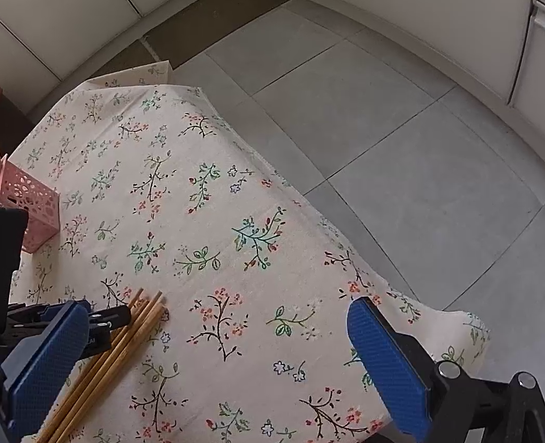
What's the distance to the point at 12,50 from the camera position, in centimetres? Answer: About 75.0 centimetres
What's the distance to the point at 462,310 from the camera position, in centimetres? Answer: About 41.5 centimetres
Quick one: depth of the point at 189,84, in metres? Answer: About 0.810 metres
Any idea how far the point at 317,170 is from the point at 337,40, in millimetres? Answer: About 398 millimetres
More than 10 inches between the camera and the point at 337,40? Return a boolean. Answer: True
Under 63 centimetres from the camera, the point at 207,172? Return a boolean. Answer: True
